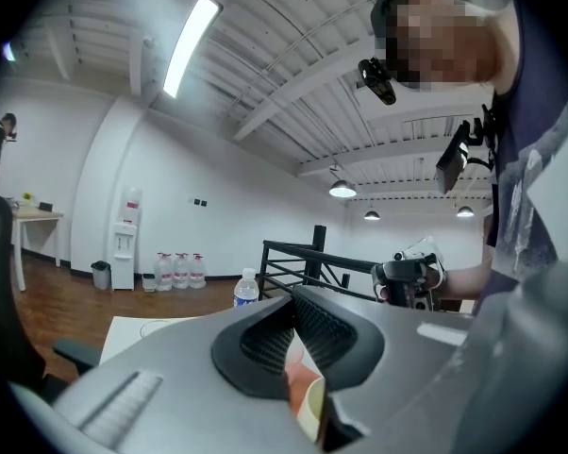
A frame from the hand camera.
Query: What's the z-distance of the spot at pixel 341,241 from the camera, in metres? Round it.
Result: approximately 5.3 m
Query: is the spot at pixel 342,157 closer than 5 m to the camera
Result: yes
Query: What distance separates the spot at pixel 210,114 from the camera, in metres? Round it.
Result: approximately 2.0 m
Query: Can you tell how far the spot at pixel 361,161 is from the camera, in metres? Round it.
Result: approximately 2.4 m
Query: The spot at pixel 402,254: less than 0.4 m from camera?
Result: yes
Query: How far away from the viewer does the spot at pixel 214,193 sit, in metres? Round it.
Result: approximately 2.4 m
